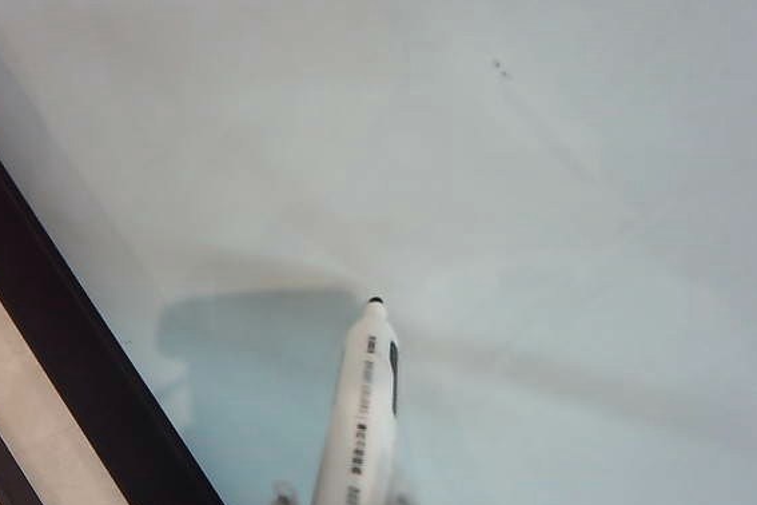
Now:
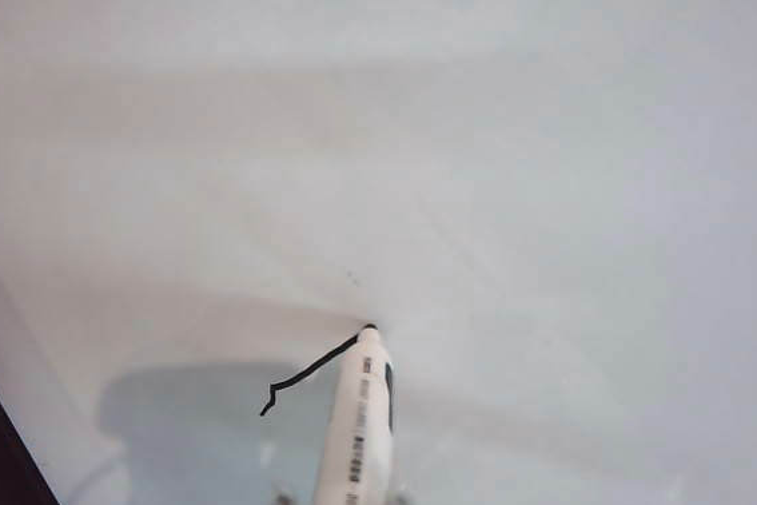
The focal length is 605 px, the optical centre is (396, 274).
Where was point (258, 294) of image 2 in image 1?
[369, 115]
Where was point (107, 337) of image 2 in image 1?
[191, 192]
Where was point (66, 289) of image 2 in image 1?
[142, 142]
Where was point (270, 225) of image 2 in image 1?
[386, 17]
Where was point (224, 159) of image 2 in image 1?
out of view
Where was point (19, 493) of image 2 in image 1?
[106, 370]
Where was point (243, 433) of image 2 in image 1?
[350, 289]
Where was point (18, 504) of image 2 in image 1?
[105, 381]
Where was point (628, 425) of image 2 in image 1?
out of view
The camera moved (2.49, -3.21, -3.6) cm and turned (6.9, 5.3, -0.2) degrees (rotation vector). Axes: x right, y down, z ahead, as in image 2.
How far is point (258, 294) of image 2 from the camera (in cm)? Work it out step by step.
In image 1: (369, 115)
Lens distortion: small
With the camera's turn undone = (369, 115) rotated by (-6.9, -5.3, 0.2) degrees = (314, 190)
Disparity in y = 190 − 294 = -104 px
Pixels from centre = 190 − 274 = -84 px
Depth = (focal length × move down − pixels from centre × move ahead) / disparity = (605 × (-3.21) − (-84) × (-3.6)) / (-104) = (-1942.05 − 302.4) / (-104) = -2244.45 / (-104) = 21.6 cm
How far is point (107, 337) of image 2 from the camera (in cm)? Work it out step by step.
In image 1: (191, 192)
Lens distortion: small
With the camera's turn undone = (191, 192) rotated by (-6.9, -5.3, 0.2) degrees = (129, 263)
Disparity in y = 263 − 337 = -74 px
Pixels from centre = 263 − 274 = -11 px
Depth = (focal length × move down − pixels from centre × move ahead) / disparity = (605 × (-3.21) − (-11) × (-3.6)) / (-74) = (-1942.05 − 39.6) / (-74) = -1981.65 / (-74) = 26.8 cm
